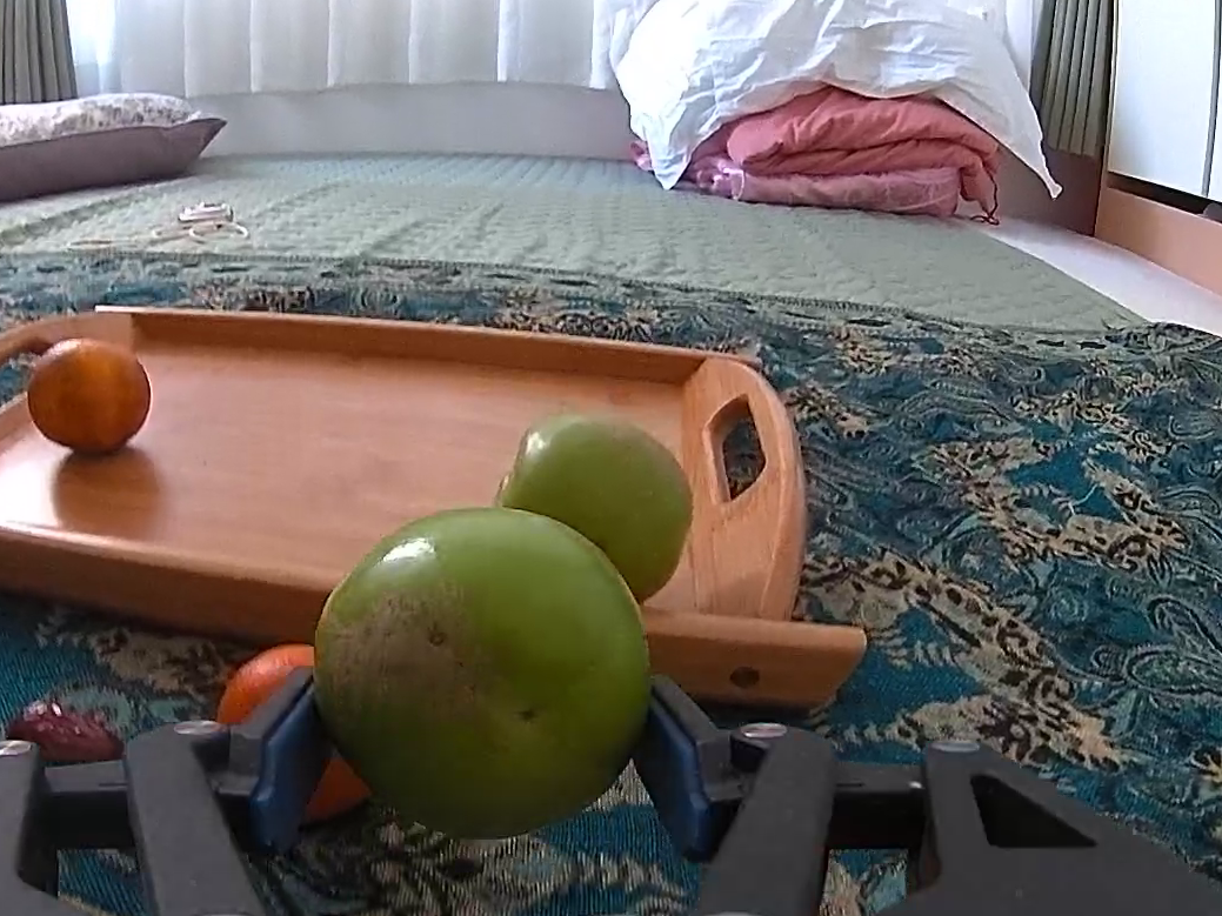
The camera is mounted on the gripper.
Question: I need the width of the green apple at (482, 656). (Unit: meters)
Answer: 0.046

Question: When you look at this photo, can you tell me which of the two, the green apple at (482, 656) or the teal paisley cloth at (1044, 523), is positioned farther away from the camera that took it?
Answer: teal paisley cloth

